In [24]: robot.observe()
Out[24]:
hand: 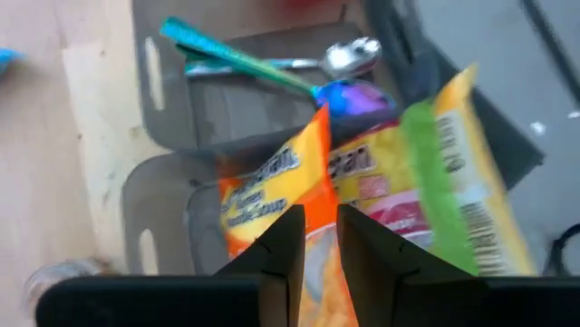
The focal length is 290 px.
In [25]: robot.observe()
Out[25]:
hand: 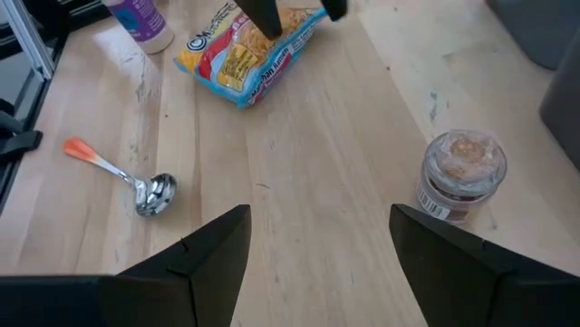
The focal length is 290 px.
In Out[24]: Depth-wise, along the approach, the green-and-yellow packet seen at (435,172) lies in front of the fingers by 1.1 inches.
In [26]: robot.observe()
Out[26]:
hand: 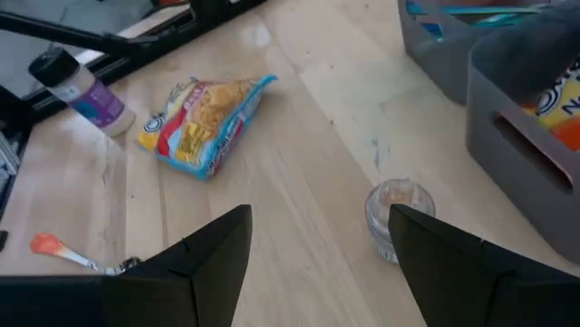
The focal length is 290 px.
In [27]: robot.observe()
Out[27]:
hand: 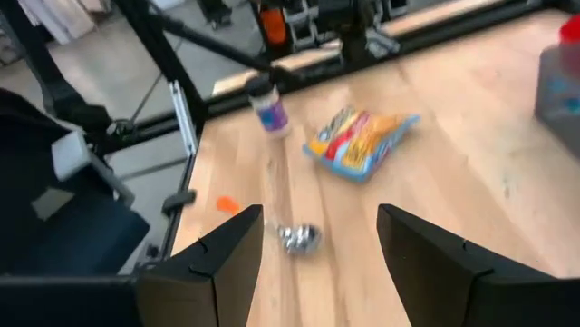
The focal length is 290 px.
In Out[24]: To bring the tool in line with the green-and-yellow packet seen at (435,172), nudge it right.
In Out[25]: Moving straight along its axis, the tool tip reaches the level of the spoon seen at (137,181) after 6.1 inches.
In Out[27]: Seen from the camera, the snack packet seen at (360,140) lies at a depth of 15.6 inches.
